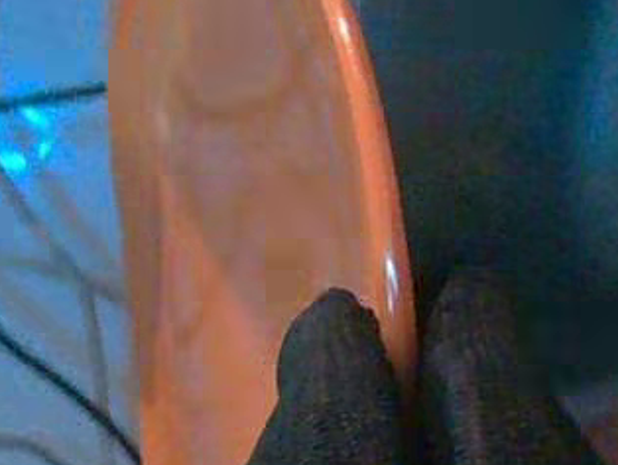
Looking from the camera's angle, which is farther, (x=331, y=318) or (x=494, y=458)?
(x=331, y=318)

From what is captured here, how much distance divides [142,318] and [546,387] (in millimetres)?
210

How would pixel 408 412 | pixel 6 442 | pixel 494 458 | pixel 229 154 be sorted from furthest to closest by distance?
pixel 6 442, pixel 229 154, pixel 408 412, pixel 494 458

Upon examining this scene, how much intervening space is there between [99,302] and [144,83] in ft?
0.98

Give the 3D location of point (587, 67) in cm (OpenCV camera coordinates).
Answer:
(15.2, -8.9, 43.6)

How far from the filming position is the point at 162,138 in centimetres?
22.6

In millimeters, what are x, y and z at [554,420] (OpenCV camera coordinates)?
(21, 16, 68)

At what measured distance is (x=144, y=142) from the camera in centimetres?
23.9

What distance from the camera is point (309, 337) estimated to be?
0.279 ft

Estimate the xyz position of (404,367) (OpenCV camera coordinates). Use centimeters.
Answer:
(1.0, 1.5, 8.7)

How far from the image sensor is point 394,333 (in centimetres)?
8.9

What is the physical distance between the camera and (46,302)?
0.49 meters

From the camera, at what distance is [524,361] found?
0.250 feet

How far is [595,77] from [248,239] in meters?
0.31

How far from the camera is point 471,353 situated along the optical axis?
76 millimetres

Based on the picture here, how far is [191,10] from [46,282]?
1.129 ft

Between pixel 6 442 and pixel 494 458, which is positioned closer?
pixel 494 458

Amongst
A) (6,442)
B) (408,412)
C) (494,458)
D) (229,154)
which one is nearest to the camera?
(494,458)

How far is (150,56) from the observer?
21.9 cm

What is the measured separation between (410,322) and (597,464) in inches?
1.15

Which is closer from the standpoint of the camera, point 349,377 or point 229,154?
point 349,377

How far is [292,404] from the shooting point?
7.5 centimetres

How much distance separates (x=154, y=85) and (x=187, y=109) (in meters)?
0.02
